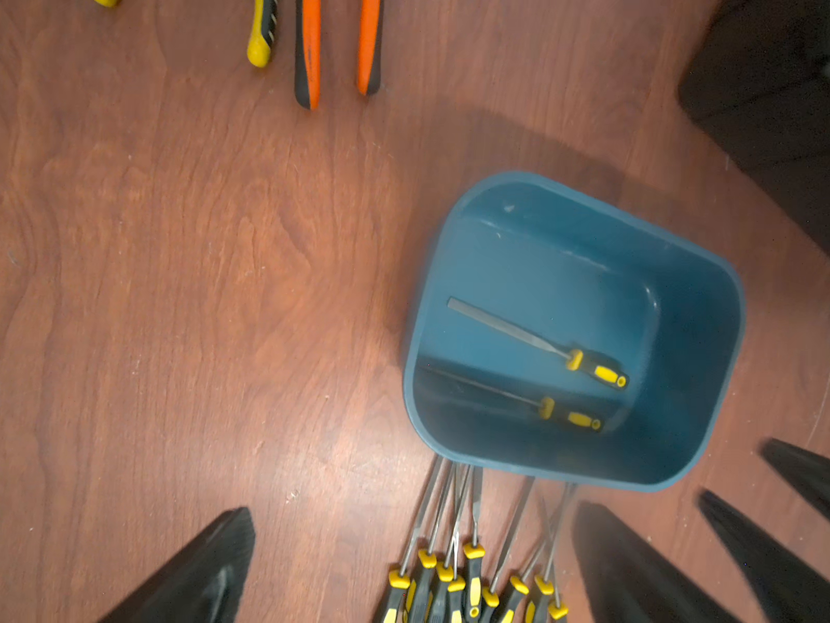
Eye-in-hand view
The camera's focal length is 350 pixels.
tool tip to the shallow teal-blue plastic storage box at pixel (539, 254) along axis (centimetres): 21
the shallow teal-blue plastic storage box lateral side vs the fingertips: right
